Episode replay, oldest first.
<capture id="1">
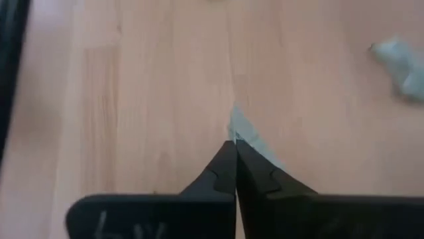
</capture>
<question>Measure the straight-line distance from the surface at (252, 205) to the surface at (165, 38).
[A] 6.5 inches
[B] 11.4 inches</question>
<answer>[A] 6.5 inches</answer>
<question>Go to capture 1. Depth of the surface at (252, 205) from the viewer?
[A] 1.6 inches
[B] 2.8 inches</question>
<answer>[B] 2.8 inches</answer>
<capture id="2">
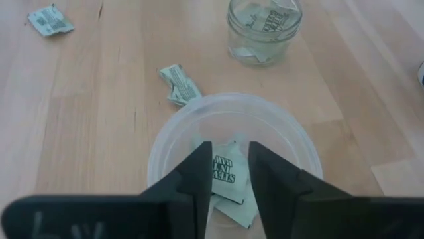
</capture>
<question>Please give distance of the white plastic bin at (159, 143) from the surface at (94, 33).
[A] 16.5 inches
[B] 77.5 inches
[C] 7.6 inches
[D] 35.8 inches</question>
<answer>[C] 7.6 inches</answer>
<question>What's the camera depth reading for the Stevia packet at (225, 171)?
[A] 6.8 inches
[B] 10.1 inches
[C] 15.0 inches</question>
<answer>[A] 6.8 inches</answer>
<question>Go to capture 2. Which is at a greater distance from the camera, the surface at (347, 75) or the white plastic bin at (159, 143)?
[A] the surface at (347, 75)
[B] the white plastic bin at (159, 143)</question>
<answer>[A] the surface at (347, 75)</answer>
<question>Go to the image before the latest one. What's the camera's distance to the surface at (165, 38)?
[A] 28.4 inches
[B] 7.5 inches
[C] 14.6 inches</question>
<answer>[B] 7.5 inches</answer>
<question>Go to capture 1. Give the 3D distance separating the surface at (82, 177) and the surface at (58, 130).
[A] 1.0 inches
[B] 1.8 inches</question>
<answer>[B] 1.8 inches</answer>
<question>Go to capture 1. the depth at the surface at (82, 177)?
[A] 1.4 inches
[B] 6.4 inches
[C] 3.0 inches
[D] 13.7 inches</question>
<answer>[B] 6.4 inches</answer>
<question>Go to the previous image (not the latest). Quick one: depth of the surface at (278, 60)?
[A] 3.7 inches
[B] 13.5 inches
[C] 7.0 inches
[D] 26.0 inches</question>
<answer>[C] 7.0 inches</answer>
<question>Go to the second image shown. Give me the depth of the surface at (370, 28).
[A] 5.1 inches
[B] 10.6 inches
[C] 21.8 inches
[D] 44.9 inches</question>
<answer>[B] 10.6 inches</answer>
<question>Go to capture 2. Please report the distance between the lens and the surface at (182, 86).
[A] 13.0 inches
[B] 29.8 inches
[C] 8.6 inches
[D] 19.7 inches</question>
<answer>[C] 8.6 inches</answer>
